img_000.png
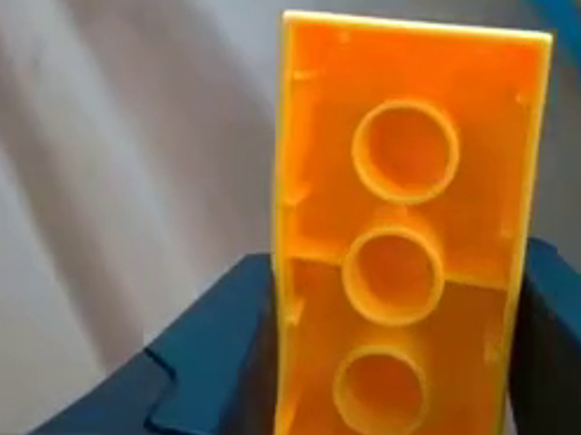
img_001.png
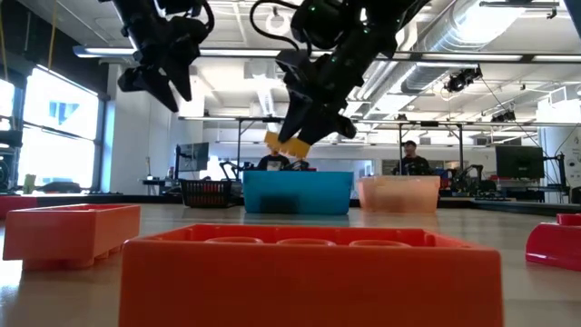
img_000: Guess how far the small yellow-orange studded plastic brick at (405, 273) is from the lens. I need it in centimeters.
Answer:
9.0 centimetres, roughly.
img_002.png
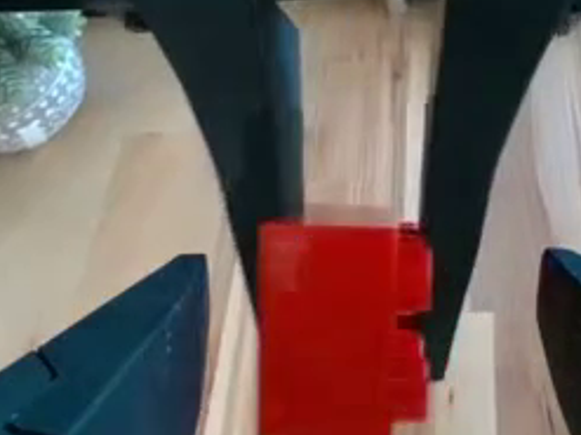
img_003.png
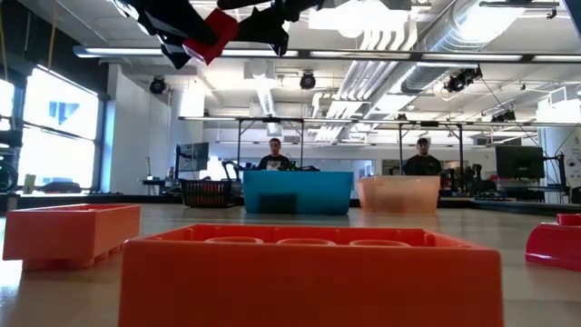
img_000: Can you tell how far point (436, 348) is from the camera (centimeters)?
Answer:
That's 9.1 centimetres.
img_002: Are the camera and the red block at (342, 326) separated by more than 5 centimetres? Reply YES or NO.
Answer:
YES.
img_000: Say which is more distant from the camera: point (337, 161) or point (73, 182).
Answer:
Point (73, 182), it's more distant.
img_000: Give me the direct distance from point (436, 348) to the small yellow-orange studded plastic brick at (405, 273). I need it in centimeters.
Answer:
~1.0 centimetres
